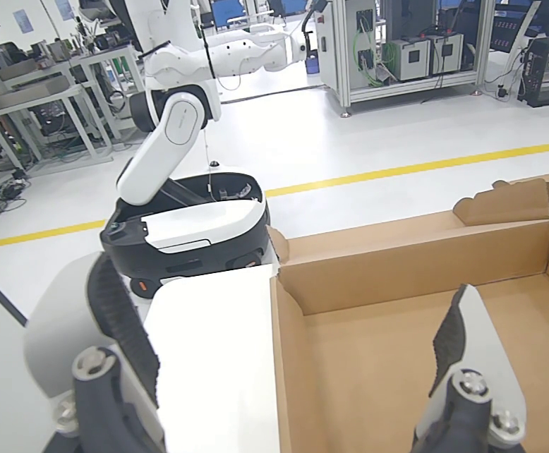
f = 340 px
point column 182, row 230 camera depth ... 133 cm
nearer the camera, point column 299, row 41 or point column 399, row 56 ... point column 299, row 41
point column 399, row 56 to point column 497, row 327 dist ... 311 cm
depth at point column 502, row 152 ... 206 cm
depth of point column 178, row 327 ... 42 cm
point column 497, row 327 distance to camera ... 32 cm
camera-to-point column 89, row 37 distance ... 361 cm
true distance point column 182, row 230 to point column 502, row 152 ... 196 cm
